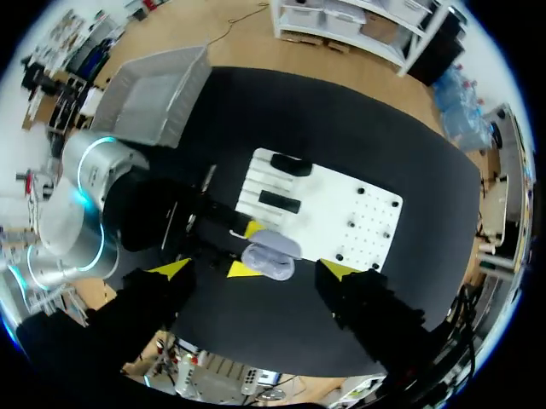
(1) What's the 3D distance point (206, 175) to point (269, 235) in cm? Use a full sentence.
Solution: The vector from point (206, 175) to point (269, 235) has a length of 9.0 cm.
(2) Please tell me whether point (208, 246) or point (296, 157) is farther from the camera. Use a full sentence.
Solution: Seen from the camera, of point (208, 246) and point (296, 157) the further one is point (296, 157).
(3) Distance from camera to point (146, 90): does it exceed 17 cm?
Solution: Yes
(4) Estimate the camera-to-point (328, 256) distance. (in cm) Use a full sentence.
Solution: The distance between the lens and point (328, 256) is 28.4 cm.
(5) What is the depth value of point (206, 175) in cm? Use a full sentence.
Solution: Measured from the camera, point (206, 175) is 18.2 cm away.
